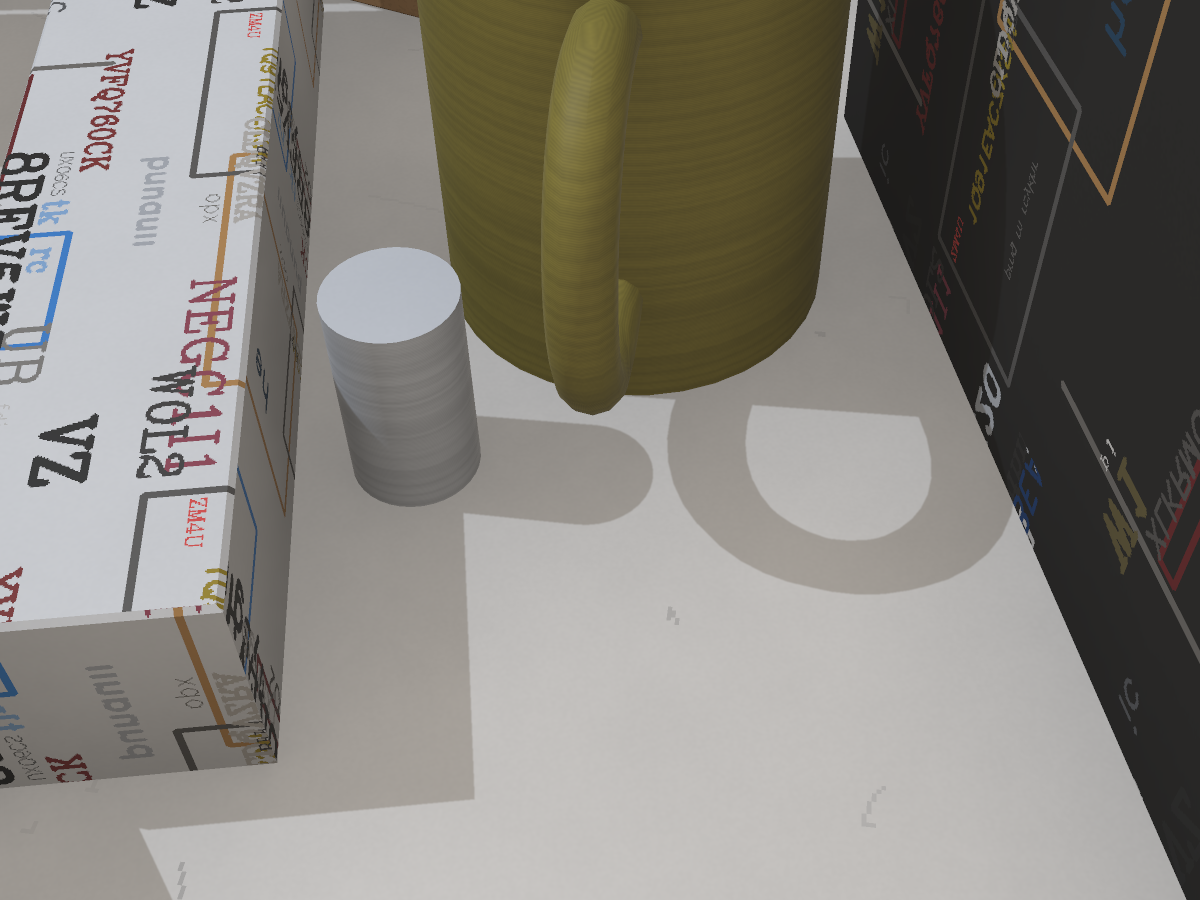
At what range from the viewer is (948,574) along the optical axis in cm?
22.5

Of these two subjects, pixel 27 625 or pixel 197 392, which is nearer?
pixel 27 625

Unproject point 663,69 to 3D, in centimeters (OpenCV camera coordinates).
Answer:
(0.9, -5.3, 20.4)

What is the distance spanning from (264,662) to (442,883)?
0.126ft

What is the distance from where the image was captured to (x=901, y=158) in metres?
0.268

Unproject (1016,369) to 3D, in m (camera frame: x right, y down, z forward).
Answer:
(0.063, -0.012, 0.224)

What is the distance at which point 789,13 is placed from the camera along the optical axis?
20.6 centimetres

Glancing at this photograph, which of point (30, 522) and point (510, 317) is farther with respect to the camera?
point (510, 317)

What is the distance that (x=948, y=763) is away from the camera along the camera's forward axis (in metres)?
0.203

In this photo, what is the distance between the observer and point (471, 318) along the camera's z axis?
26.1 cm

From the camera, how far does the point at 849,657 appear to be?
215mm

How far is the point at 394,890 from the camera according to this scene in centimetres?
19.2

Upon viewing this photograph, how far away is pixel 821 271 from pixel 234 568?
13.1 cm

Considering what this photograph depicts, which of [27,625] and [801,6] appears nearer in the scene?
[27,625]

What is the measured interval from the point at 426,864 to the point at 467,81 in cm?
11.2

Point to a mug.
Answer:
[684, 190]

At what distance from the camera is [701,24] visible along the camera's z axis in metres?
0.200

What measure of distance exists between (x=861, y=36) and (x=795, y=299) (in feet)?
0.208
